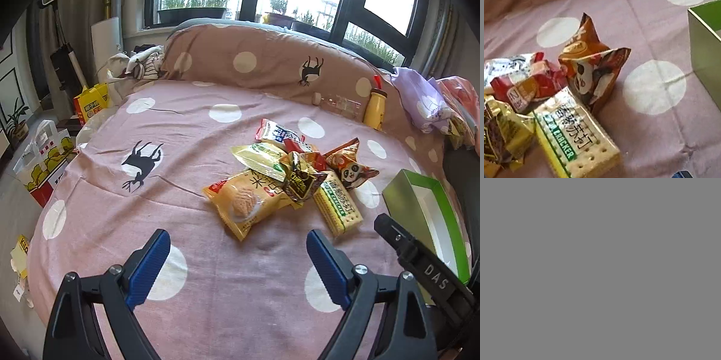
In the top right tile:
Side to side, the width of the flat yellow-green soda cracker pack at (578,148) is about 5.4 cm.
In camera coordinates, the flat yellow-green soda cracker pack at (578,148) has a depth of 21.0 cm.
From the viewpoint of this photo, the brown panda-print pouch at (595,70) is 22.5 cm away.
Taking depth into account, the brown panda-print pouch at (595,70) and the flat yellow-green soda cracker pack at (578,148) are 7.0 cm apart.
